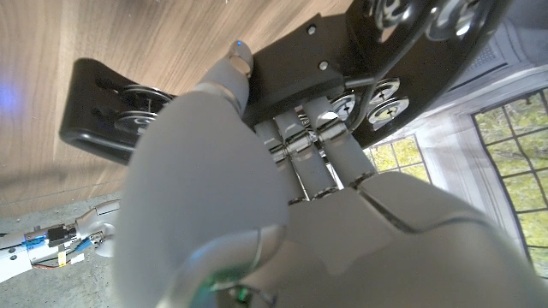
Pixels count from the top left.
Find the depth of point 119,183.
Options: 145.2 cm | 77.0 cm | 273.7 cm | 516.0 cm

77.0 cm

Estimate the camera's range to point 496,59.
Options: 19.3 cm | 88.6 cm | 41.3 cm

41.3 cm

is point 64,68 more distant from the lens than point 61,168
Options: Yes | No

No

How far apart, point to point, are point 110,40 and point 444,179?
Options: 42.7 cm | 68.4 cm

68.4 cm

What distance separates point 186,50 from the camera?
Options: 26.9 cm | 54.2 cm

26.9 cm

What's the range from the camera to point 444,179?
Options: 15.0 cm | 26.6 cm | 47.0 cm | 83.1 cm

47.0 cm

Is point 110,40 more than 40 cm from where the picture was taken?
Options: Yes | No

No

